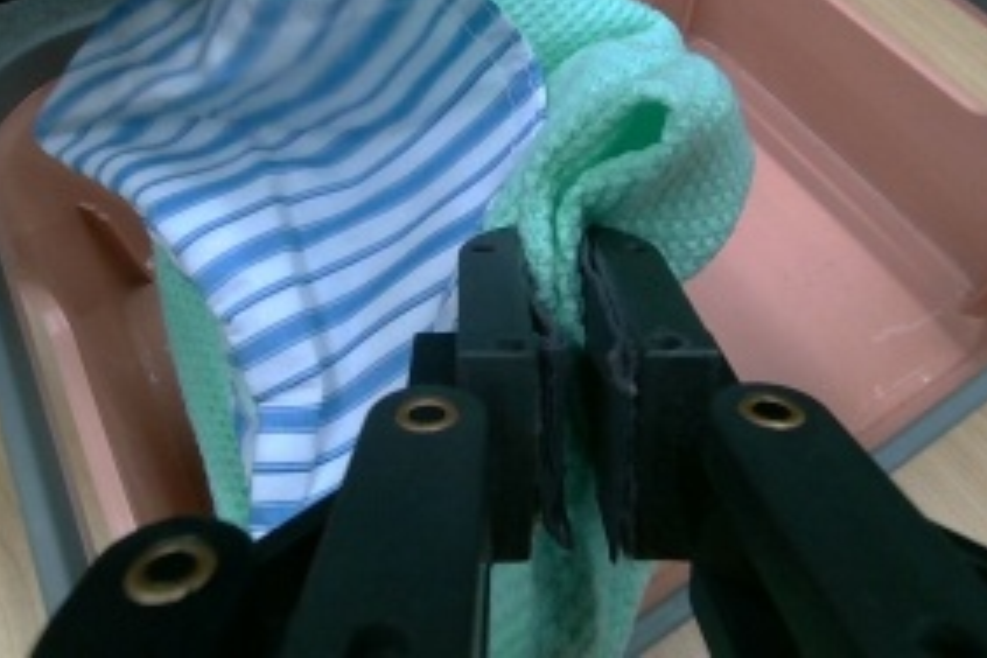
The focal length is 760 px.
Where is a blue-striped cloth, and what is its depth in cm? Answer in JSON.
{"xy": [306, 120], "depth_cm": 12.9}
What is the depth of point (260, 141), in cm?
13.2
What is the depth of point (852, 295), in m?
0.250
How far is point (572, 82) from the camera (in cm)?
10.4
